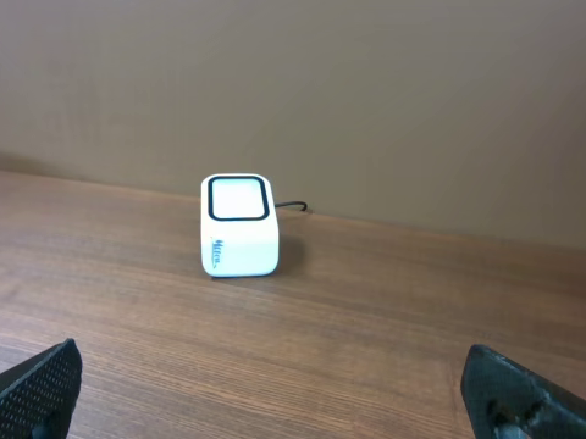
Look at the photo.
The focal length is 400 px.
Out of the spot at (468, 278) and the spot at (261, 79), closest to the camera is the spot at (468, 278).
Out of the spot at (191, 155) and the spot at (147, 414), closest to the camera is the spot at (147, 414).
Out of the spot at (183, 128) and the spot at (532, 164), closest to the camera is the spot at (532, 164).
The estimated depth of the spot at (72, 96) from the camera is 65 centimeters.
